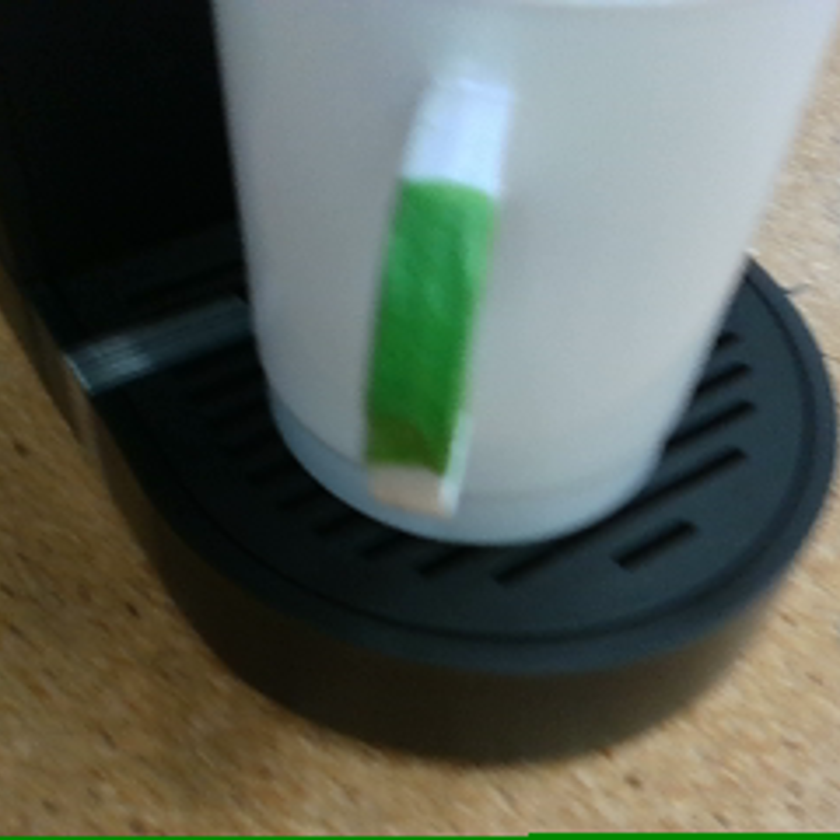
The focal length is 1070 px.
The handle — depth?
Answer: 8.4 centimeters
How much does the handle measure along its longest side?
Answer: 3.8 centimeters
